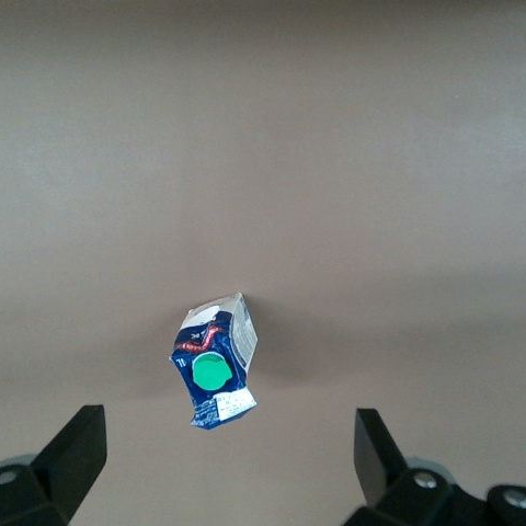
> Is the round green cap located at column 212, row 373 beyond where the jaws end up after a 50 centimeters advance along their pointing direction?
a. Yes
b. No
b. No
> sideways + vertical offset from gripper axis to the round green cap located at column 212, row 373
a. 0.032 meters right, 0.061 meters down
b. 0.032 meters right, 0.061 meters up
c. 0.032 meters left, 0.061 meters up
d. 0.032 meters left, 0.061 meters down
d. 0.032 meters left, 0.061 meters down
